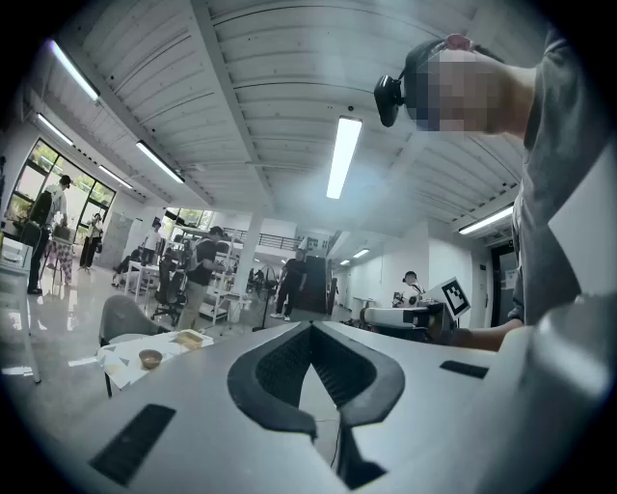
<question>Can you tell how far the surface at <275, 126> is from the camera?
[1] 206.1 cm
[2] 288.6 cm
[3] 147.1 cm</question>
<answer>[3]</answer>
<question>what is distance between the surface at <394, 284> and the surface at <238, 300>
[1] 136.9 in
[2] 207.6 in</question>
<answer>[1]</answer>
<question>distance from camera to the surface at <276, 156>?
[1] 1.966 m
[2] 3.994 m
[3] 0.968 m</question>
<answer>[1]</answer>
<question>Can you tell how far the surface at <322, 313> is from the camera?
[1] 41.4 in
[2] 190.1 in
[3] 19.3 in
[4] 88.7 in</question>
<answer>[2]</answer>
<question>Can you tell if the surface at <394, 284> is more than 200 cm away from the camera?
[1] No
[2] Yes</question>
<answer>[2]</answer>
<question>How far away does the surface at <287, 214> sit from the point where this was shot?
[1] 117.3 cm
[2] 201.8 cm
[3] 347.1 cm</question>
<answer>[3]</answer>
